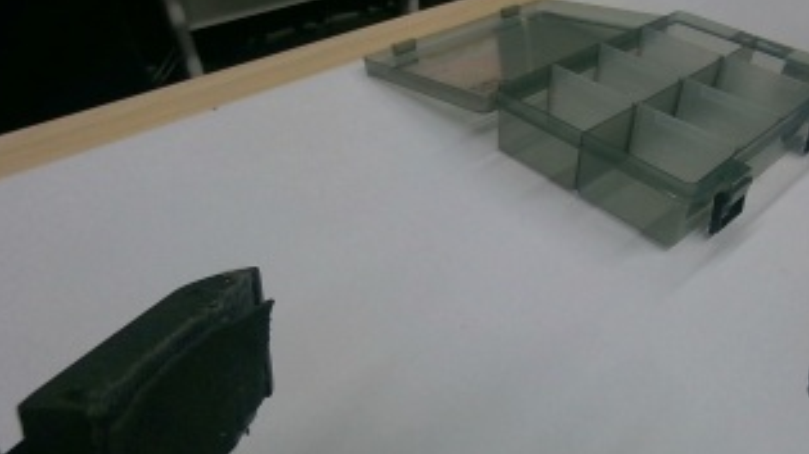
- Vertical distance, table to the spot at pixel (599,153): 38 millimetres
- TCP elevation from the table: 114 millimetres
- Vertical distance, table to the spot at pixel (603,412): 0 millimetres
